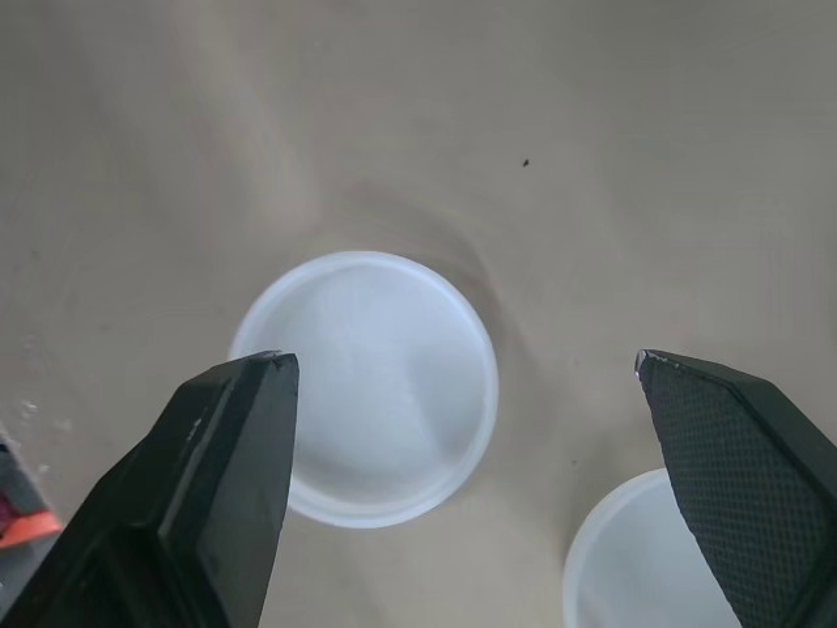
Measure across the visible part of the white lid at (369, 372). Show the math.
True size ≈ 7.3 cm
Opposite edges: (324, 256), (424, 512)
Apparent size = √((424 - 324)² + (512 - 256)²) = 275 px
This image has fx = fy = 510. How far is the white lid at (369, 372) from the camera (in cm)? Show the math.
Distance = focal length × true size / apparent size = 510 × 7.3 / 275 = 13.5 cm
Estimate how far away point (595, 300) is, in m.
0.147
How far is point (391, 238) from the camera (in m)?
0.147
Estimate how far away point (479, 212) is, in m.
0.148
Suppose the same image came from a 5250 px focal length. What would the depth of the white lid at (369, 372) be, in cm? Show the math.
Distance = focal length × true size / apparent size = 5250 × 7.3 / 275 = 139.4 cm
